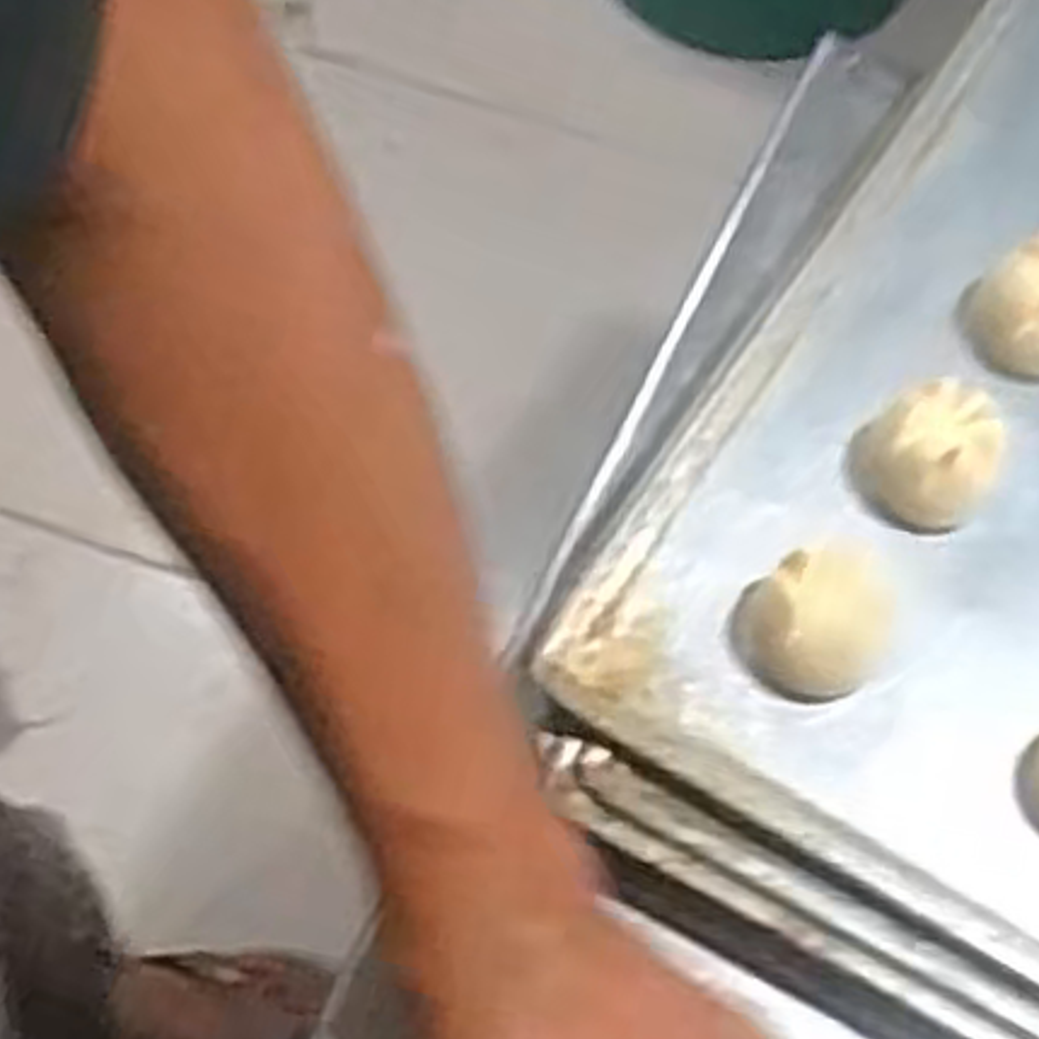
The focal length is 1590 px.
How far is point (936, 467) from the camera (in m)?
0.473
